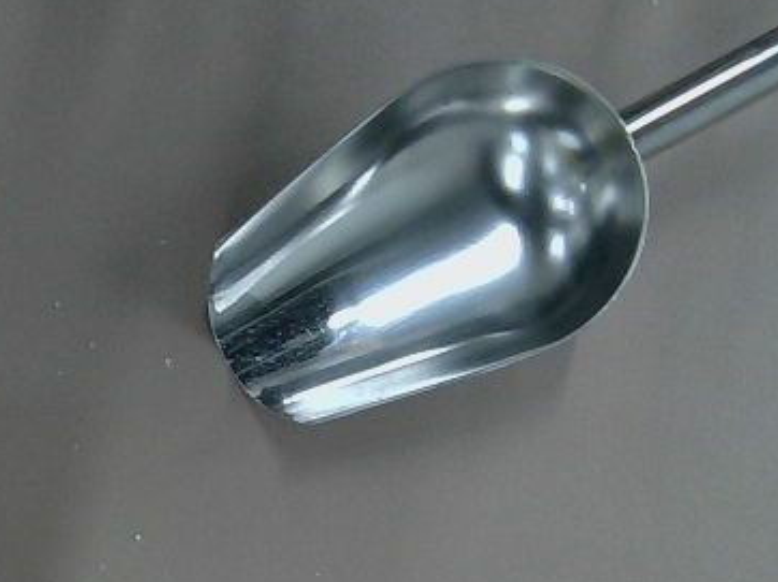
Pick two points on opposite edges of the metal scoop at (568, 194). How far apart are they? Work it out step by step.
Real size ≈ 8.7 cm
Opposite edges: (471, 64), (628, 274)
Size in the image = √((628 - 471)² + (274 - 64)²) = 262 px
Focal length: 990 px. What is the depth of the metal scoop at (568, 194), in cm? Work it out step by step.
Depth = focal length × real size / size in the image = 990 × 8.7 / 262 = 32.9 cm
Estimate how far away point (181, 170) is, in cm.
35.8
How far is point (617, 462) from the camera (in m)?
0.363
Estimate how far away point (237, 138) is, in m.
0.359
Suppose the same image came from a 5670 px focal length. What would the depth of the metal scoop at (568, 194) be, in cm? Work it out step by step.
Depth = focal length × real size / size in the image = 5670 × 8.7 / 262 = 188.3 cm
